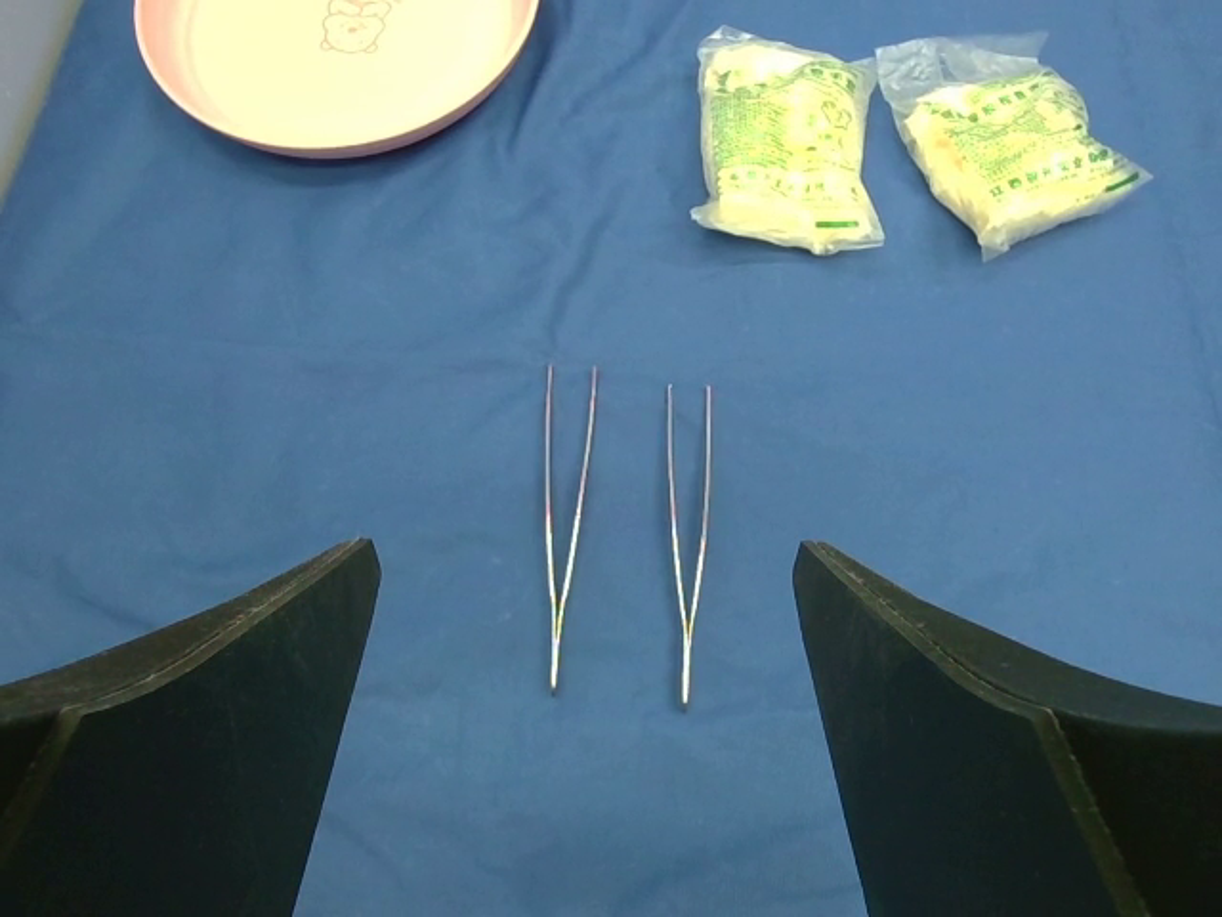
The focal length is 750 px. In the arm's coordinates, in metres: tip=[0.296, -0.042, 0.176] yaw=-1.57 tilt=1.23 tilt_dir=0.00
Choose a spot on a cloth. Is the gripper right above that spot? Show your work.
Cloth: at (270, 358)
Spot straight below the gripper: (600, 650)
Error right in the picture ≈ -0.149 m
Error up in the picture ≈ 0.127 m
Picture right, in the arm's axes = (cos(yaw), sin(yaw)) = (cos(-1.57), sin(-1.57)) = (0.001, -1.000)
Picture up, in the arm's axes = (-sin(yaw), cos(yaw)) = (1.000, 0.001)
Move = error right * picture right + error up * picture up = -0.149 * (0.001, -1.000) + 0.127 * (1.000, 0.001) = (0.127, 0.149) m
New position = tip + move = (0.296, -0.042) + (0.127, 0.149) = (0.423, 0.107) m
Length of the move = sqrt(0.127^2 + 0.149^2) = 0.196 m
Lined up (within 0.02 m)? 0.196 >= 0.02, so no
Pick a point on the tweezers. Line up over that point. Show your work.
Tweezers: at (558, 600)
Spot straight below the gripper: (600, 650)
Error right in the picture ≈ -0.017 m
Error up in the picture ≈ 0.019 m
Picture right, in the arm's axes = (cos(yaw), sin(yaw)) = (cos(-1.57), sin(-1.57)) = (0.001, -1.000)
Picture up, in the arm's axes = (-sin(yaw), cos(yaw)) = (1.000, 0.001)
Move = error right * picture right + error up * picture up = -0.017 * (0.001, -1.000) + 0.019 * (1.000, 0.001) = (0.019, 0.017) m
New position = tip + move = (0.296, -0.042) + (0.019, 0.017) = (0.315, -0.025) m
Length of the move = sqrt(0.019^2 + 0.017^2) = 0.025 m
Lined up to begin with (within 0.02 m)? 0.025 >= 0.02, so no
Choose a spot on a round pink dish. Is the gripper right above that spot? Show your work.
Round pink dish: at (294, 77)
Spot straight below the gripper: (600, 650)
Error right in the picture ≈ -0.162 m
Error up in the picture ≈ 0.290 m
Picture right, in the arm's axes = (cos(yaw), sin(yaw)) = (cos(-1.57), sin(-1.57)) = (0.001, -1.000)
Picture up, in the arm's axes = (-sin(yaw), cos(yaw)) = (1.000, 0.001)
Move = error right * picture right + error up * picture up = -0.162 * (0.001, -1.000) + 0.290 * (1.000, 0.001) = (0.290, 0.162) m
New position = tip + move = (0.296, -0.042) + (0.290, 0.162) = (0.586, 0.120) m
Length of the move = sqrt(0.290^2 + 0.162^2) = 0.332 m
Lined up (within 0.02 m)? 0.332 >= 0.02, so no
